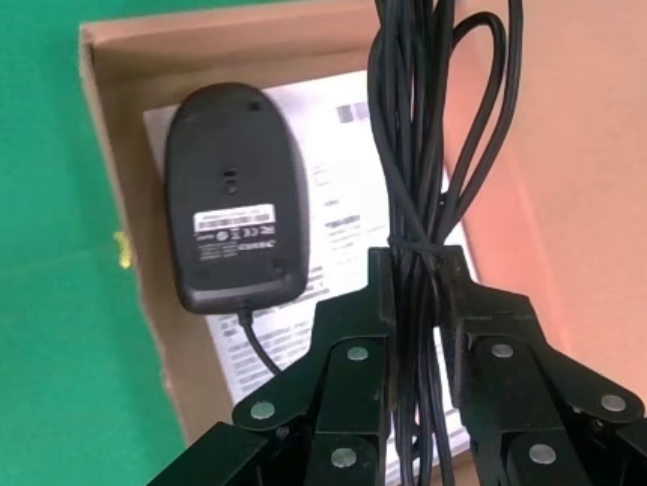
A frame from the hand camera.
1. What's the biggest dimension of the mouse at <236, 215>, in cm?
My estimate is 9.4 centimeters.
2. Could you tell me the width of the mouse at <236, 215>, in cm?
The mouse at <236, 215>: about 5.7 centimeters.
3. What distance separates the box at <143, 211> from the camera, in cm?
Somewhere near 29.1 centimeters.
4. Looking at this photo, what's the depth of the mouse at <236, 215>, in cm?
Looks like 27.1 centimeters.
